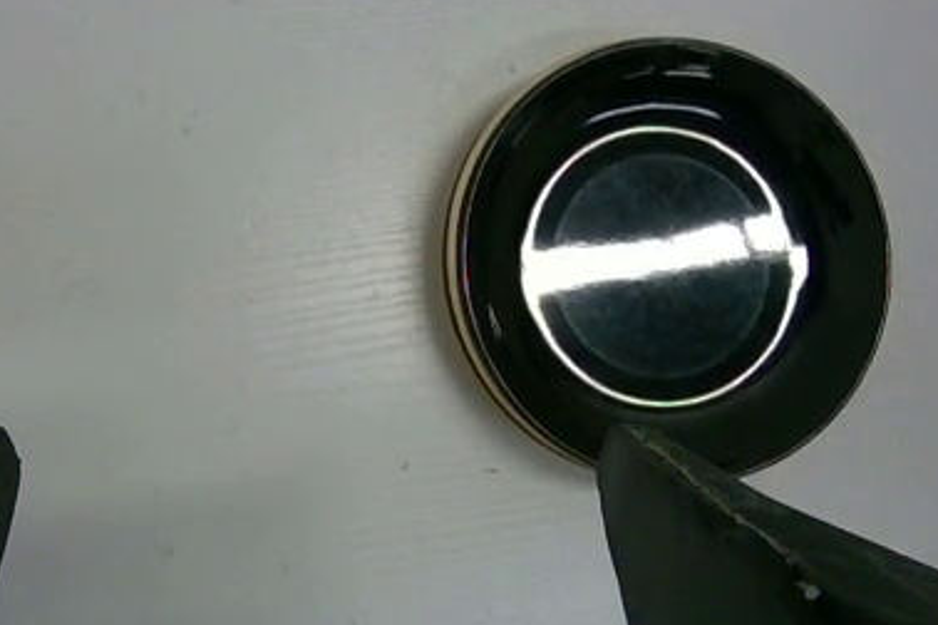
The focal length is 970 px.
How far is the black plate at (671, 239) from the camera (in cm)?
33.3
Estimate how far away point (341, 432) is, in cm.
32.6
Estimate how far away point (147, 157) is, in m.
0.321
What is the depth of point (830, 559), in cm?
9.1
